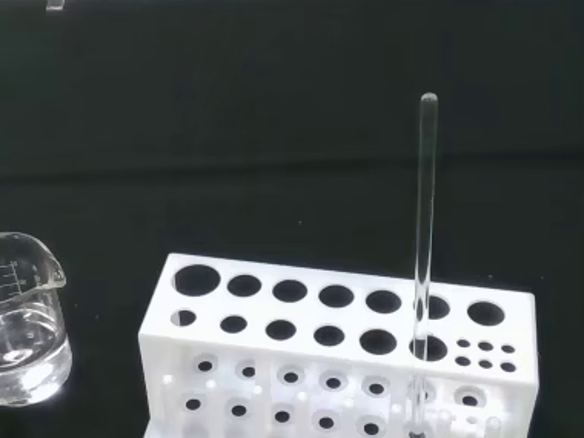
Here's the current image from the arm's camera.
(1) For this photo, is point (103, 6) or the white test tube rack at (338, 374) closer to the camera?
Solution: the white test tube rack at (338, 374)
(2) Camera-to-point (134, 42) range? A rough figure will do.
Solution: 38 inches
(3) How far off is point (352, 249) from whoever took this picture? A rough figure will do.
Solution: 29 inches
(4) Which is nearer to us in this shot, point (117, 288) or point (220, 108)?
Solution: point (117, 288)
(5) How far away from the viewer does point (346, 139) sit? A rough figure will do.
Solution: 33 inches
(6) Could you check if point (374, 68) is closer to the camera than 25 inches? Write 1 for yes and 0 for no.
Solution: 0
